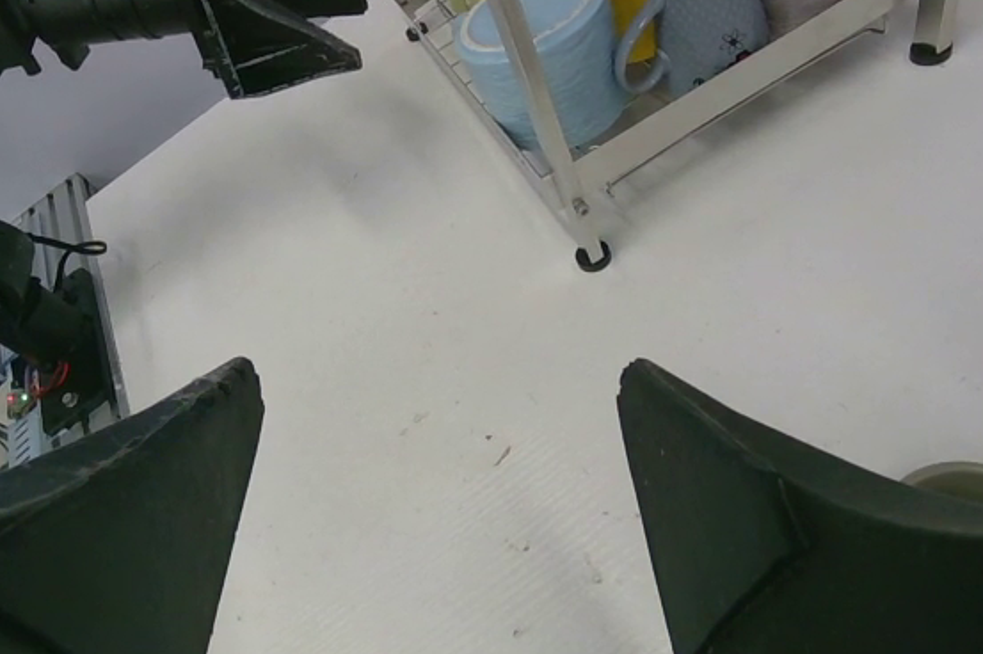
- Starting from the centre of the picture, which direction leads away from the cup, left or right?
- left
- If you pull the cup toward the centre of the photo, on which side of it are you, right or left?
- left
